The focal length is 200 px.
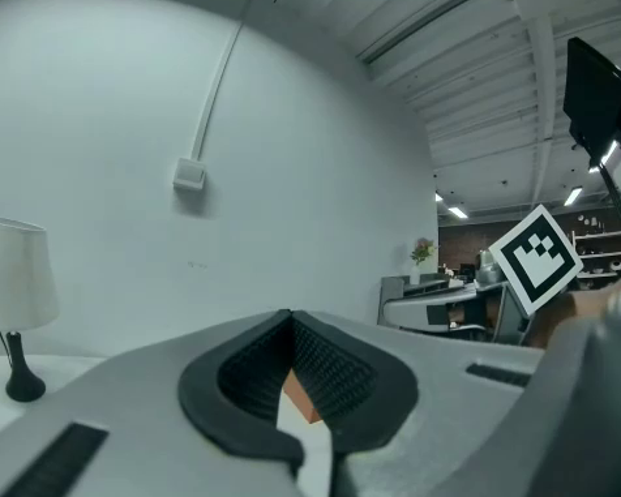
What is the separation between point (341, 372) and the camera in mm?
77

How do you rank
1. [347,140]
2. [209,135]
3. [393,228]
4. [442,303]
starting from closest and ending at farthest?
[442,303], [209,135], [347,140], [393,228]

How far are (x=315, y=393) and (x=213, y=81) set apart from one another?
87.2cm

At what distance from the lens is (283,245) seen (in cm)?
72.6

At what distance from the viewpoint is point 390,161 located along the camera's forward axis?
3.981 ft

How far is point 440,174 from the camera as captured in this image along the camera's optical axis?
3.154m

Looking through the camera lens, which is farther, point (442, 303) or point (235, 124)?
point (235, 124)

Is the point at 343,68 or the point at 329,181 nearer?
the point at 329,181

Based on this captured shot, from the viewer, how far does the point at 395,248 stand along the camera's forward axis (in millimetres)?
1221

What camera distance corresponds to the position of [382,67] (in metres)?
1.038

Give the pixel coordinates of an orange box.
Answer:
(299,398)

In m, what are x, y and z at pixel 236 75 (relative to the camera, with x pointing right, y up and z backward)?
(-0.282, 0.678, -0.560)

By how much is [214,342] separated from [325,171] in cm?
86.9

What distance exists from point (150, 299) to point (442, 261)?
7249 millimetres

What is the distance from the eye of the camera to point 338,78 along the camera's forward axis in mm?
917

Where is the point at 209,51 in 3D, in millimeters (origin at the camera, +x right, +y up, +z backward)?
(-387, 764, -478)

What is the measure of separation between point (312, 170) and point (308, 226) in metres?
0.246

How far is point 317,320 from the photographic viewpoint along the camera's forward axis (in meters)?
0.102
